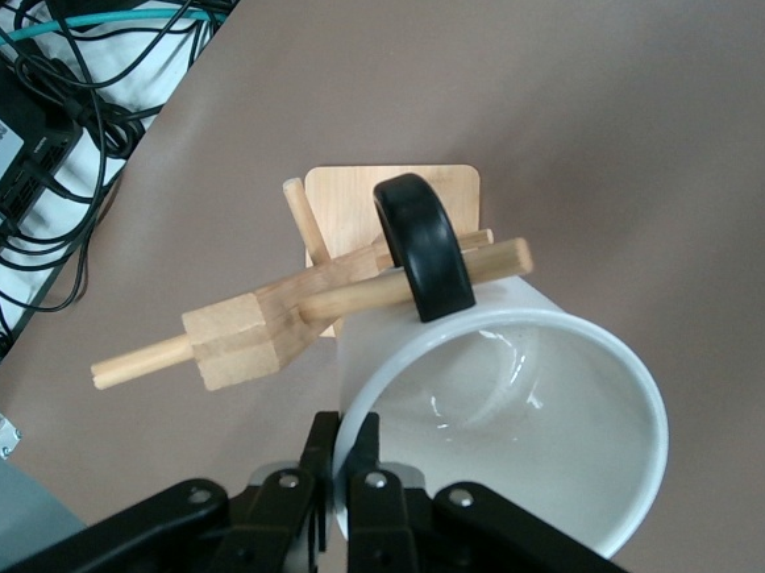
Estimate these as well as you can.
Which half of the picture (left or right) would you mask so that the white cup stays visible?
left
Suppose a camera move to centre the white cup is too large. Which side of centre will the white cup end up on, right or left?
left
